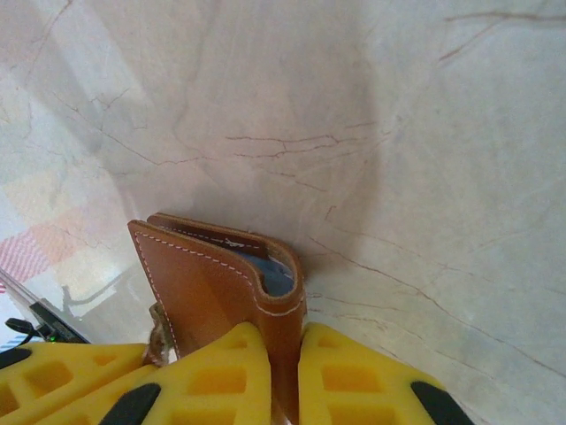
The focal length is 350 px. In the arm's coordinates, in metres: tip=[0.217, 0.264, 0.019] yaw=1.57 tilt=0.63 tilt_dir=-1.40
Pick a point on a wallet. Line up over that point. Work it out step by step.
Wallet: at (217, 278)
Spot straight below the gripper: (308, 316)
Gap right in the picture ~ -0.019 m
Gap up in the picture ~ 0.017 m
Picture right, in the arm's axes = (cos(yaw), sin(yaw)) = (cos(1.57), sin(1.57)) = (0.001, 1.000)
Picture up, in the arm's axes = (-sin(yaw), cos(yaw)) = (-1.000, 0.001)
Move = gap right * picture right + gap up * picture up = -0.019 * (0.001, 1.000) + 0.017 * (-1.000, 0.001) = (-0.017, -0.019) m
Target = tip + move = (0.217, 0.264) + (-0.017, -0.019) = (0.200, 0.245) m
Distance to move = sqrt((-0.017)**2 + (-0.019)**2) = 0.025 m
Lined up before moving (within 0.02 m)? 0.025 >= 0.02, so no
